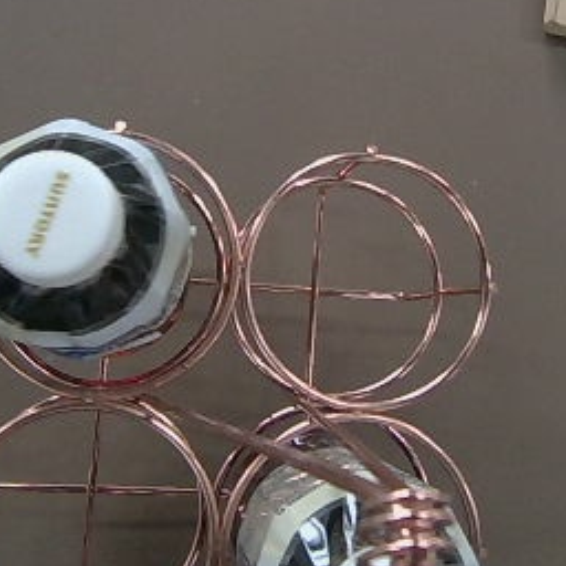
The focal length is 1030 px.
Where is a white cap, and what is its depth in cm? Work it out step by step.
Location: (51, 211)
Edges: (50, 151), (50, 286)
Size in pixels = 286 - 151 = 135 px
Real size ~ 3.3 cm
Depth = focal length * real size / size in pixels = 1030 * 3.3 / 135 = 25.2 cm
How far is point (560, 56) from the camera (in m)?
0.52
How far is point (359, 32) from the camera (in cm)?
51.1
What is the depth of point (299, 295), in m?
0.49
